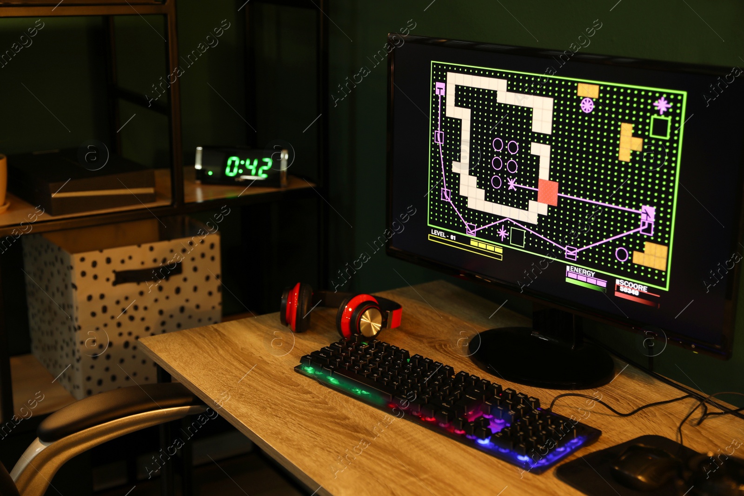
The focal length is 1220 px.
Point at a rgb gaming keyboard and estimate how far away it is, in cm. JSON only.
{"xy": [448, 401], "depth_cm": 154.8}
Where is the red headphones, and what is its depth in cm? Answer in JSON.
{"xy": [348, 315], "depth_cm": 176.7}
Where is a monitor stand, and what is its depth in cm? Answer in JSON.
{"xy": [542, 353], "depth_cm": 172.7}
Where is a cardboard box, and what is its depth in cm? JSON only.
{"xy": [117, 296], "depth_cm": 210.9}
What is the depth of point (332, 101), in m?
2.359
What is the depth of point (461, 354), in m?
1.741
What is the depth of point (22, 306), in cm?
233.2
